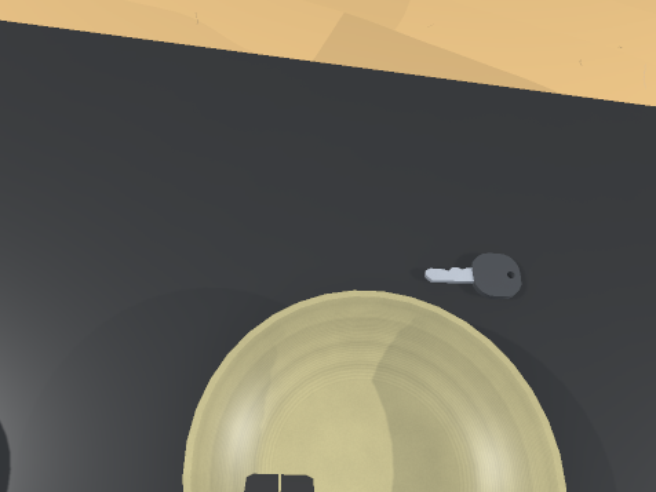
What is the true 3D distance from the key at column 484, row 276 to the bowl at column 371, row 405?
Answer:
Around 9.1 cm
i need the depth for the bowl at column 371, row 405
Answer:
Around 25.5 cm
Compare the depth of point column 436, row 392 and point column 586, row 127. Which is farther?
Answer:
Point column 586, row 127
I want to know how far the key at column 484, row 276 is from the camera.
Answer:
Around 29.1 cm
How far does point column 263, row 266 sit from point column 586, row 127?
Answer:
Around 21.8 cm
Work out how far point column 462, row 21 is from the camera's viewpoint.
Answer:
Around 38.8 cm
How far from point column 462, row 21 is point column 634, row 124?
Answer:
Around 13.1 cm
